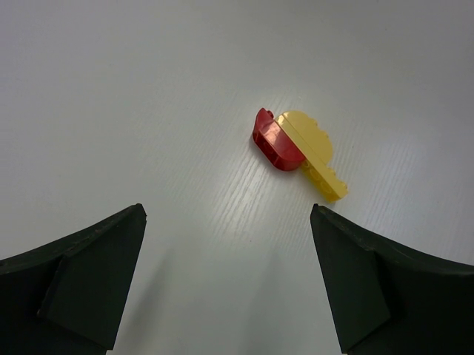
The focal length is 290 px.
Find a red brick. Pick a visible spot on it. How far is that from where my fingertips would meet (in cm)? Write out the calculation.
Where the fingertips would meet: pixel (226, 213), depth ≈ 14.9 cm
Red brick: pixel (275, 141), depth ≈ 26.4 cm
Ahead = object depth - fingertip depth = 26.4 - 14.9 = 11.5 cm
Right of the fingertips ≈ 3.9 cm
Down from the fingertips ≈ -5.1 cm
Total distance = sqrt(ahead^2 + right^2 + down^2) = sqrt(11.5^2 + 3.9^2 + (-5.1)^2) = 13.2 cm
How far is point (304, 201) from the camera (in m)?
0.283
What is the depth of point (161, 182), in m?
0.283
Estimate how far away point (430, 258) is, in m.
0.080
